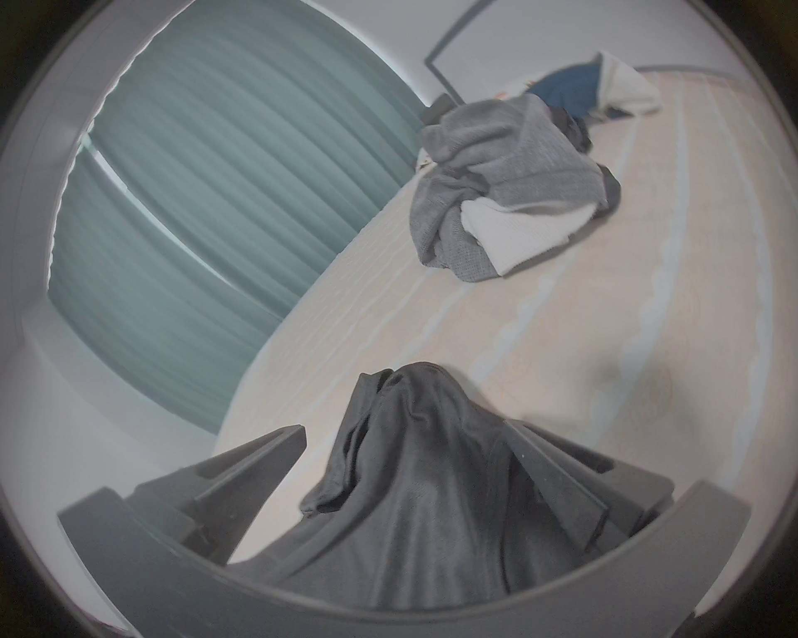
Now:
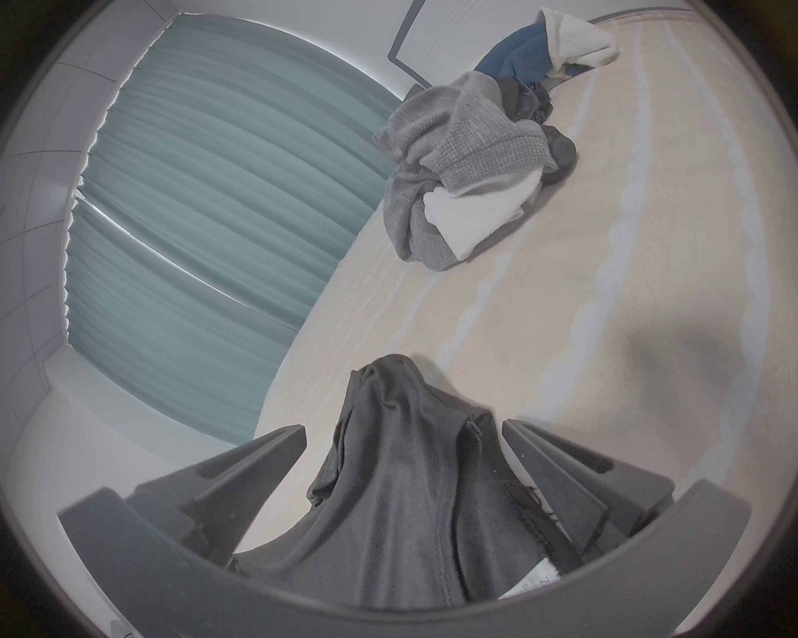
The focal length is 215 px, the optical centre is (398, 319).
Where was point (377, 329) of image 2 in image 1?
[389, 331]
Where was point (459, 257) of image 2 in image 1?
[500, 272]
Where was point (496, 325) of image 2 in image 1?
[541, 347]
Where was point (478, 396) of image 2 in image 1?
[520, 415]
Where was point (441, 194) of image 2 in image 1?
[488, 205]
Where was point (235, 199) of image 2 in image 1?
[239, 172]
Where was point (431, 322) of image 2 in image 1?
[462, 333]
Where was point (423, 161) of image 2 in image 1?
[477, 168]
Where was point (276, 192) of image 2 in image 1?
[282, 173]
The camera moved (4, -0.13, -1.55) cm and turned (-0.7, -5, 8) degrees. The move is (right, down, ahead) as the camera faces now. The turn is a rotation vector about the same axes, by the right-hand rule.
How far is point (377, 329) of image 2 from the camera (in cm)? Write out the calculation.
In image 1: (389, 331)
Lens distortion: small
Without the rotation = (389, 331) rotated by (0.7, 5, -8) degrees = (409, 328)
Parallax in x = 409 − 377 = 32 px
Pixels from centre = 409 − 398 = 11 px
Depth = (focal length × move right − pixels from centre × move ahead) ÷ parallax = (215 × 4 − 11 × (-1.55)) ÷ 32 = (860 − (-17.05)) ÷ 32 = 877.05 ÷ 32 = 27.4 cm
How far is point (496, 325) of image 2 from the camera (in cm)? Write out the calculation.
In image 1: (541, 347)
Lens distortion: too large to triangulate
Estimated depth ≈ 12.7 cm
